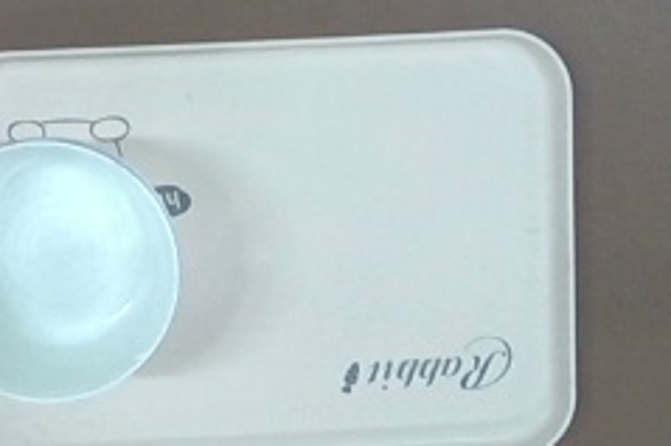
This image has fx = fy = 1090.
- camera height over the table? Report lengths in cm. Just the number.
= 53.3
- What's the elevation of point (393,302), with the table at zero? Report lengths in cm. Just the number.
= 0.0
